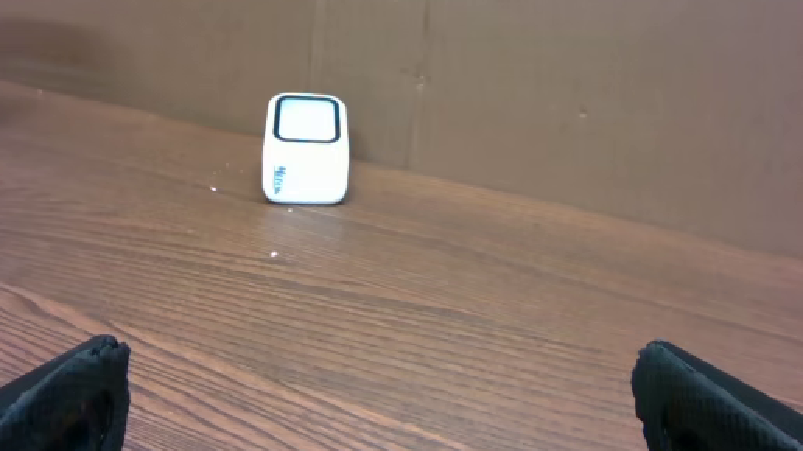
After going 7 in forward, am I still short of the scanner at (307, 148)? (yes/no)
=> yes
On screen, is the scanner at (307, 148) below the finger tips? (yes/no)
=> no
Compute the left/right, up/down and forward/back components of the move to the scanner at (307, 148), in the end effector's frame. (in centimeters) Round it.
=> 9 to the left, 12 down, 42 forward
